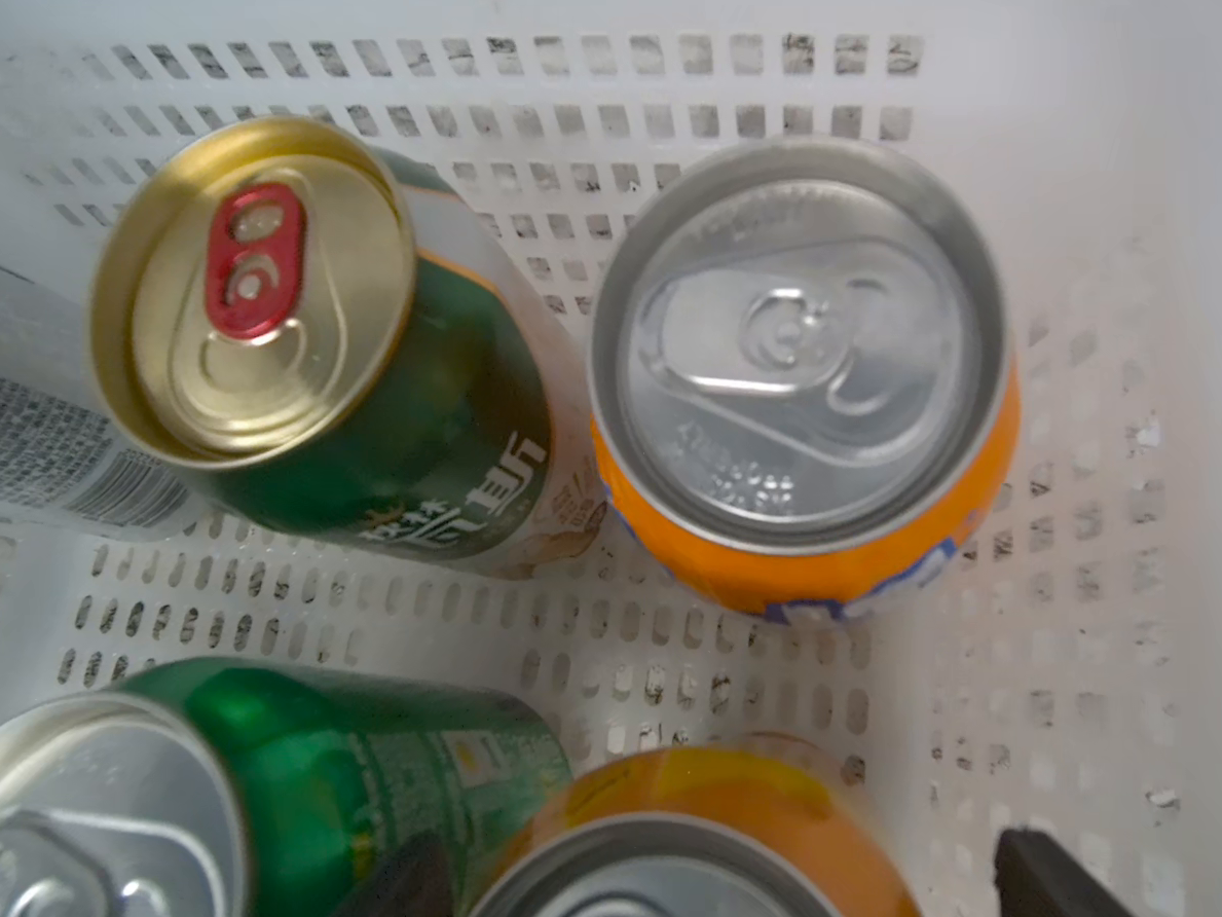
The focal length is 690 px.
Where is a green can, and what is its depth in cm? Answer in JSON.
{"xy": [331, 352], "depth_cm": 9.6}
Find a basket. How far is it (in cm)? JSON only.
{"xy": [1119, 686], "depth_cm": 10.7}
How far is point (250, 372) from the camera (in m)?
0.099
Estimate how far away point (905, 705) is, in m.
0.181
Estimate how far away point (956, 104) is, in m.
0.139
